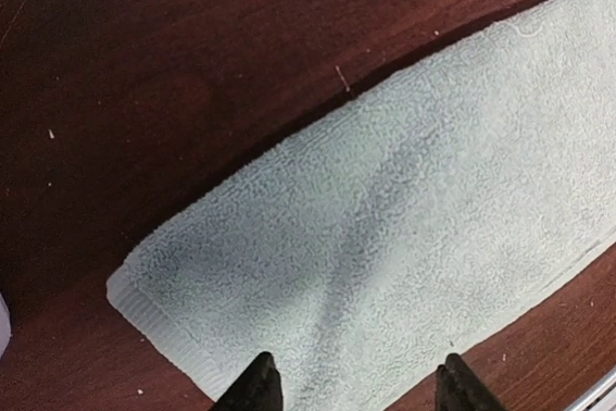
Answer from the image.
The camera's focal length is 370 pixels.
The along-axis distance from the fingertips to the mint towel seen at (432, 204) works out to 0.067 metres.
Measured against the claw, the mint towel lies right.
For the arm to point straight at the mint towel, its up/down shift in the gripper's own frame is 0.018 metres up.
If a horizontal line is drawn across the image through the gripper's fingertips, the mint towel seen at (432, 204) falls above it.
